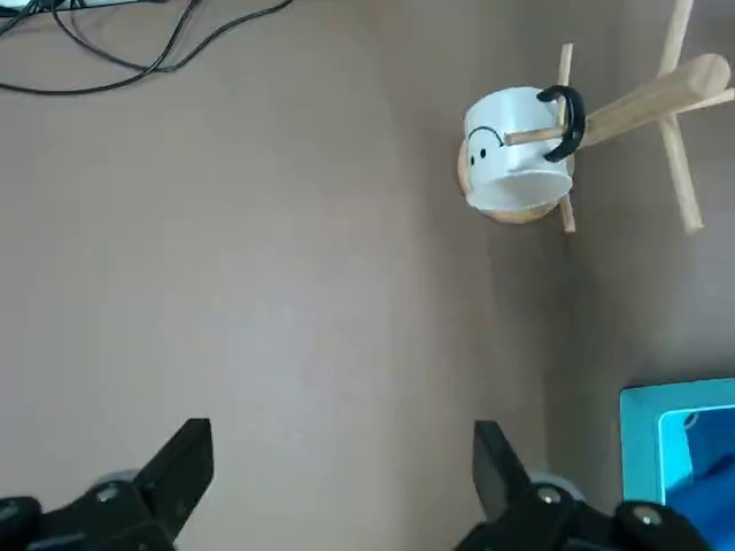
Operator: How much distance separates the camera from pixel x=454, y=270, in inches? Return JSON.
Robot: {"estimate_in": 23.8}
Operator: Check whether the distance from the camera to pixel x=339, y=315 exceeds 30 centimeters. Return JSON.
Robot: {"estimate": true}
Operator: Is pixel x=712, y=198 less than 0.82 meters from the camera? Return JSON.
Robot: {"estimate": true}
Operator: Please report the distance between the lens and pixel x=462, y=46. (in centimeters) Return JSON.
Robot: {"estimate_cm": 57.2}
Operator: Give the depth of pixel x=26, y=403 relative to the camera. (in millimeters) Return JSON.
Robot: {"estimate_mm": 619}
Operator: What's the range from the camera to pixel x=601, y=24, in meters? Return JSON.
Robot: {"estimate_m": 0.569}
